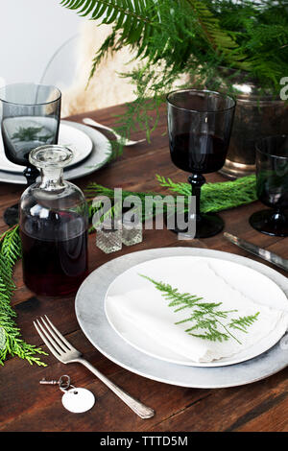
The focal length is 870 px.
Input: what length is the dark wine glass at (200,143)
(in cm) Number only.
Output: 20.6
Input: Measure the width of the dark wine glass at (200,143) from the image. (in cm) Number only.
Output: 8.3
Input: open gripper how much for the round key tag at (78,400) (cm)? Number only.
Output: 3.5
